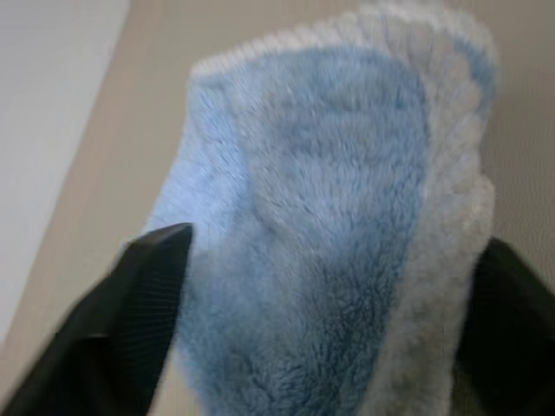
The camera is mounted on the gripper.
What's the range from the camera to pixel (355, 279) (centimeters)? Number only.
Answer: 7.7
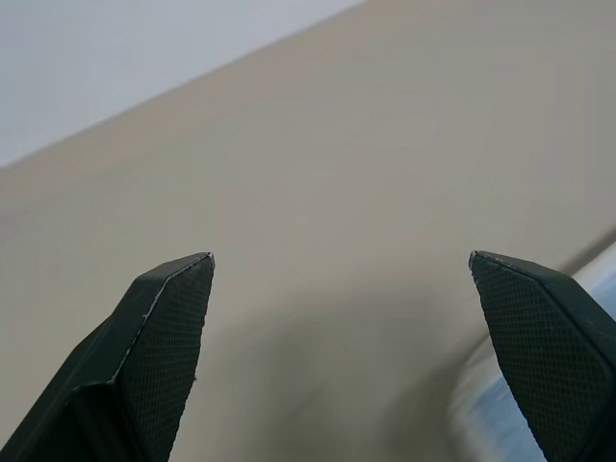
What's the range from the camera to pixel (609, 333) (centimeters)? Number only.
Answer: 6.2
